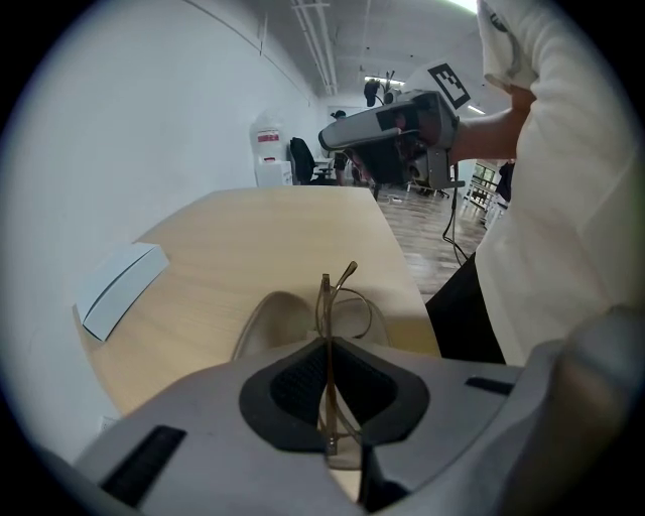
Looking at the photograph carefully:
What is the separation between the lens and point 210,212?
541mm

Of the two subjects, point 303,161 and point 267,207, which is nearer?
point 267,207

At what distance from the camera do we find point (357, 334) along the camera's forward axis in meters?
0.186

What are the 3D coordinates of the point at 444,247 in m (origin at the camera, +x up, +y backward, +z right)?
(0.153, -1.619, 1.498)

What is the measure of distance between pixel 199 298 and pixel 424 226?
100.66 inches

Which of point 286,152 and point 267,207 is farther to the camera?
point 286,152

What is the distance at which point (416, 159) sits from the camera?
133 mm

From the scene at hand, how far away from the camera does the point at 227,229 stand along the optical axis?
1.365 feet

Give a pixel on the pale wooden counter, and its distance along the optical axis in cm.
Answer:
[272,227], 41.6 cm

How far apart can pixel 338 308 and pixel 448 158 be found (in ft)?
0.780

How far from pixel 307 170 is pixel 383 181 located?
2.381m

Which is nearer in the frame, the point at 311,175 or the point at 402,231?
the point at 402,231

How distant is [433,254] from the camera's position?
1503 mm

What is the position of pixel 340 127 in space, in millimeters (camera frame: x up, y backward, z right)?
(121, -112, 13)

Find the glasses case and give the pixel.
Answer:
(264,320)

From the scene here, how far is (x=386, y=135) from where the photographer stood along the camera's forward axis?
0.355 feet

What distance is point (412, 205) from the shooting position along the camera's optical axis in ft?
8.845

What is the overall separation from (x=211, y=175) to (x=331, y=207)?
35.73 inches

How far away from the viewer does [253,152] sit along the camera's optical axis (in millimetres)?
1194
